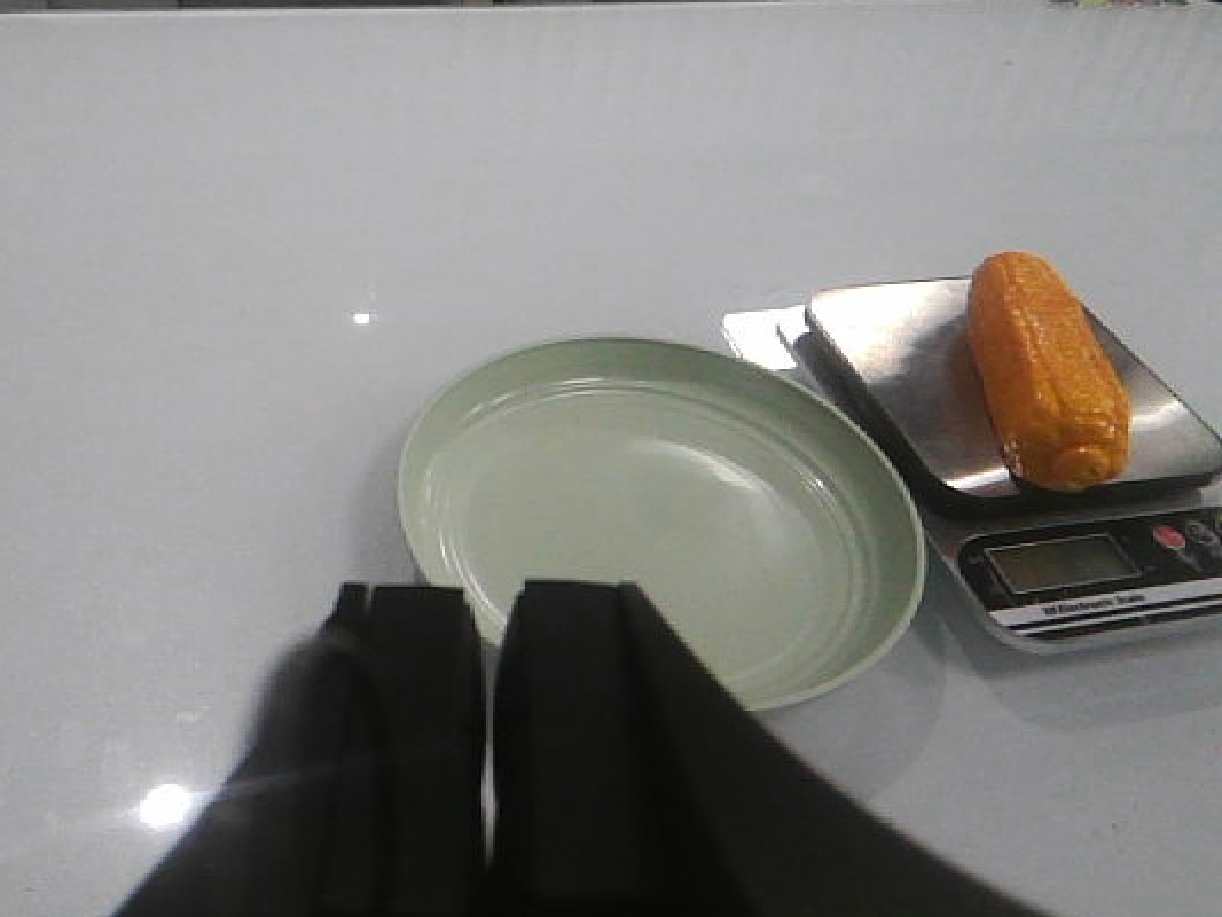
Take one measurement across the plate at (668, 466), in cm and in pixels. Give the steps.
Actual span ≈ 19.6 cm
Edges: (404, 444), (921, 579)
Span in pixels = √((921 − 404)² + (579 − 444)²) = 534 px
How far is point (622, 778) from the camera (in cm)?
8.7
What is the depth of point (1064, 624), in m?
0.398
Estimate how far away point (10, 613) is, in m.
0.392
